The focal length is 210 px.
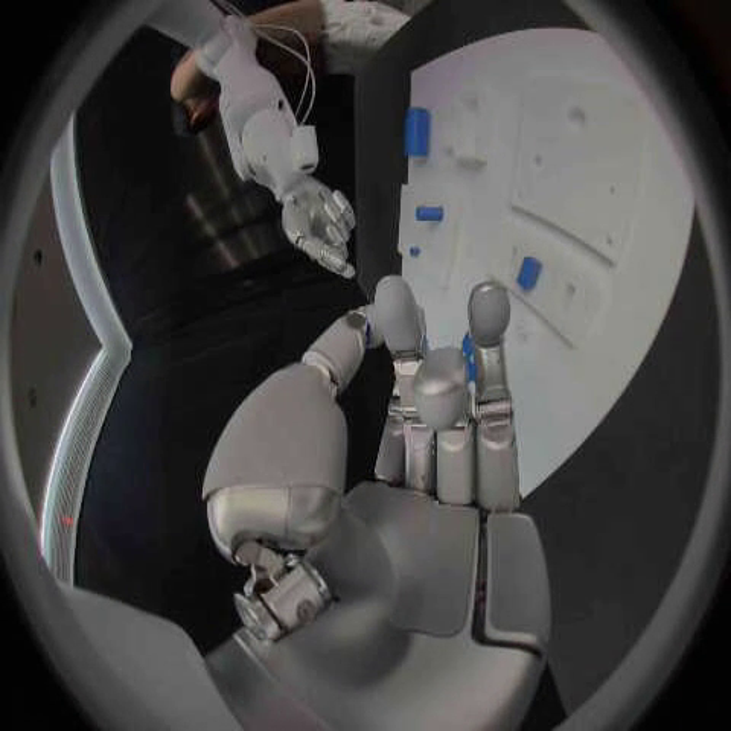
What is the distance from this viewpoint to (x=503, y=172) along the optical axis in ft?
0.48

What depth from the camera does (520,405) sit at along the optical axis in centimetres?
19.5

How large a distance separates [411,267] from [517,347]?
0.23 metres

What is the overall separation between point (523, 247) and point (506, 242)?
0.069ft

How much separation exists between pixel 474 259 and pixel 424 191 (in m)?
0.13

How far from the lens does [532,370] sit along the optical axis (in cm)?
17.3

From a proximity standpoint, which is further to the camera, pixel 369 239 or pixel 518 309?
pixel 369 239

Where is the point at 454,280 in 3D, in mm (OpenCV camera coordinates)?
(120, -95, 263)

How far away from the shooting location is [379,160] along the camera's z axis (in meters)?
0.39

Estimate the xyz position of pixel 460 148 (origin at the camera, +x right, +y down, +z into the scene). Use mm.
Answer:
(102, -192, 164)

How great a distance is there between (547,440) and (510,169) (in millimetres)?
226

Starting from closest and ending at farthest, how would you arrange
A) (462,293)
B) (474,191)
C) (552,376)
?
(552,376), (474,191), (462,293)

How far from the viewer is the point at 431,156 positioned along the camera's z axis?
23.2 cm

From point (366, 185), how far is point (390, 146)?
0.577 ft

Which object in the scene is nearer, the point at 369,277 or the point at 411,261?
the point at 411,261

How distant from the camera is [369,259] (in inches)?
23.56

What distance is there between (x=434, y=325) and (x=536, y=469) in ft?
0.75

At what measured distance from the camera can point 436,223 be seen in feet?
0.85

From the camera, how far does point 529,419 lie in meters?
0.18

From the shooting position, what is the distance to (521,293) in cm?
16.7

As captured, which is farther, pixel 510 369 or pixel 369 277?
pixel 369 277

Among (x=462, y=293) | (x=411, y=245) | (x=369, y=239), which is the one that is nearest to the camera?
(x=462, y=293)

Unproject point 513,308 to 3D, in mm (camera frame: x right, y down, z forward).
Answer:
(155, -49, 183)
